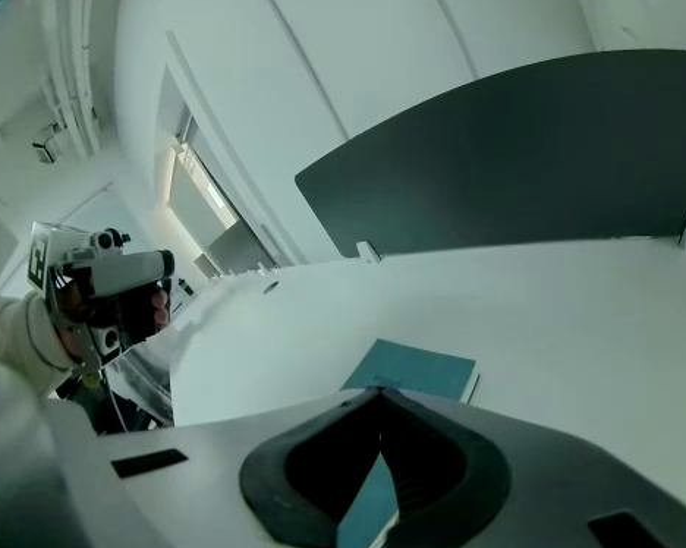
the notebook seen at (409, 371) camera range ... 22.8 centimetres.
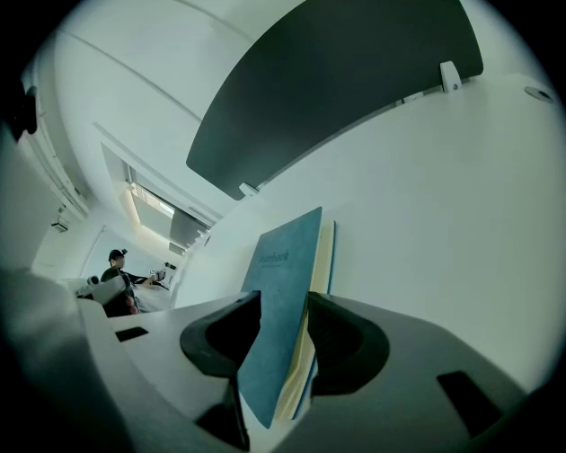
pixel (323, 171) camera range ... 24.9 centimetres.
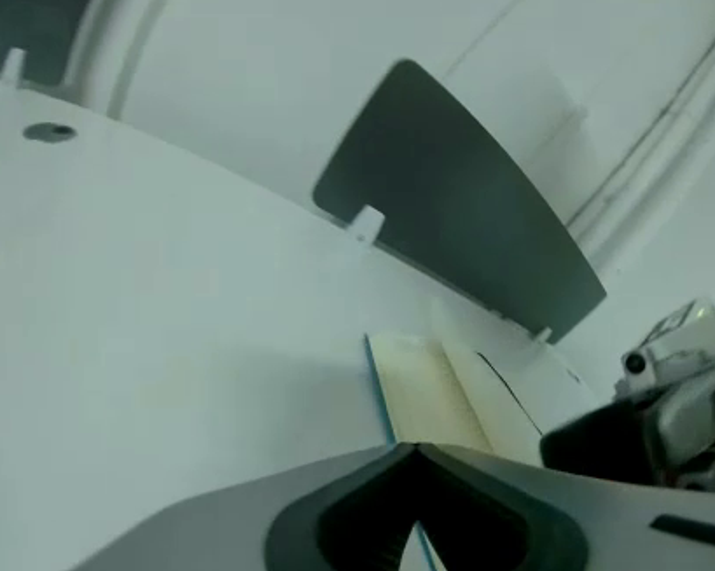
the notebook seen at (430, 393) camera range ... 24.8 centimetres.
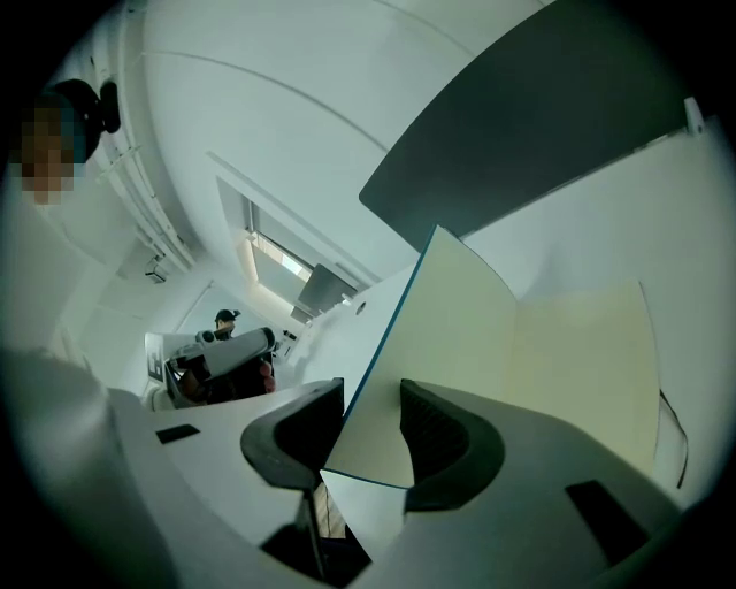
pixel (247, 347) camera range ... 15.2 centimetres.
